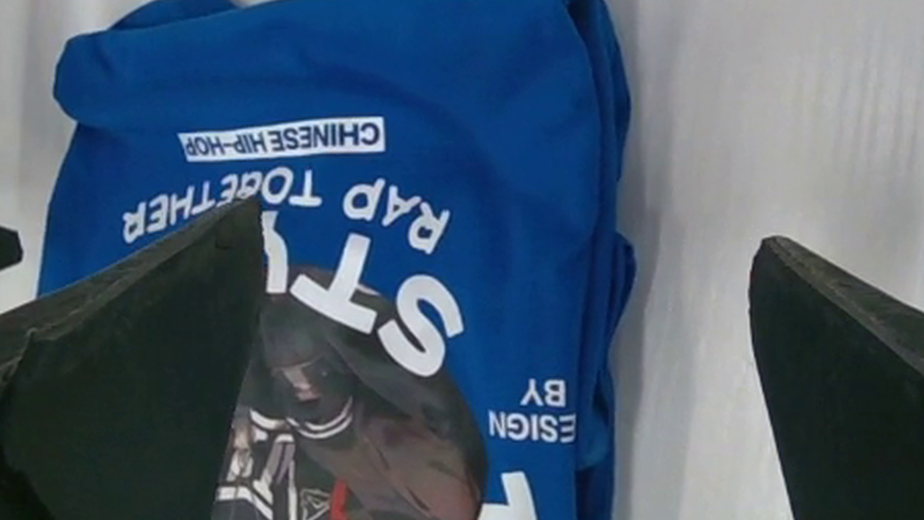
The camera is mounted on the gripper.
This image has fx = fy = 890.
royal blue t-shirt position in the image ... (x=418, y=130)
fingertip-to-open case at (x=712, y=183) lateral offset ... Open case not visible
